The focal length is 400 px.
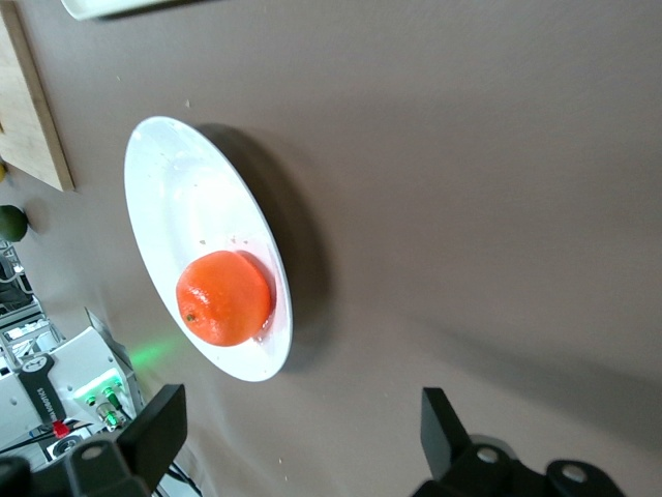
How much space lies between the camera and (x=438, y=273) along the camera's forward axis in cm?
21.2

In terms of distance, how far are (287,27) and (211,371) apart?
38.7 centimetres

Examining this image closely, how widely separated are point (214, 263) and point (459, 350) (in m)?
0.182

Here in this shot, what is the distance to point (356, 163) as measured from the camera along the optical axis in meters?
0.222

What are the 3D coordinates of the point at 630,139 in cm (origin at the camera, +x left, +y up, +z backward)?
(-10.4, 3.9, -13.8)

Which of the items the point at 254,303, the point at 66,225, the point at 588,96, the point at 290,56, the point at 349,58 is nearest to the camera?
the point at 588,96

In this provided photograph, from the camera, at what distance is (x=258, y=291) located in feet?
0.973

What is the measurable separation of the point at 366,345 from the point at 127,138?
321 millimetres

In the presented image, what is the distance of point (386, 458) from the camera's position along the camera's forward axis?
0.301 m

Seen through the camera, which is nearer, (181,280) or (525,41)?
(525,41)

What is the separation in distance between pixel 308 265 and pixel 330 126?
0.326 ft

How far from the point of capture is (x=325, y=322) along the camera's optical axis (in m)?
0.292

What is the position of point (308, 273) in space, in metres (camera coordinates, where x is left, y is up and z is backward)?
(0.018, -0.017, -0.285)

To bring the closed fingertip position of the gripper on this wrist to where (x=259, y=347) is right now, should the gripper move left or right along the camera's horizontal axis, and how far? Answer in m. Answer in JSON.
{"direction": "left", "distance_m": 0.049}

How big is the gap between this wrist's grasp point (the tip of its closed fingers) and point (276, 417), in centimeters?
26.4

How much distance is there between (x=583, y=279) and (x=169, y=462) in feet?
0.568

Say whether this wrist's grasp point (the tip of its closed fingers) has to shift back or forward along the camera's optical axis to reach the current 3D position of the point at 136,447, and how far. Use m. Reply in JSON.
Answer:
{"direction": "back", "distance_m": 0.051}

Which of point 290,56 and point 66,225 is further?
point 66,225

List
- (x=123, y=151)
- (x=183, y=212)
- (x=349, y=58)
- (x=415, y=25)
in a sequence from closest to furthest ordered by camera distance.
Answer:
(x=415, y=25), (x=349, y=58), (x=183, y=212), (x=123, y=151)

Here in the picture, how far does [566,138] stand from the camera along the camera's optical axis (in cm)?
15.1

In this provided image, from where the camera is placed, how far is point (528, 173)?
165 millimetres

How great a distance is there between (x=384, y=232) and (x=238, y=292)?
122 mm

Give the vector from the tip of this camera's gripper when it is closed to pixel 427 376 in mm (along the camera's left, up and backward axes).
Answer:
(-68, -17, -79)

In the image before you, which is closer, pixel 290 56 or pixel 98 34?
pixel 290 56

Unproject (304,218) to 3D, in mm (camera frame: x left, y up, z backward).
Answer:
(19, 21, -268)

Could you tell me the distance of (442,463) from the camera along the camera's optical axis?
0.119 m

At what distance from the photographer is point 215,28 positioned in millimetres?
259
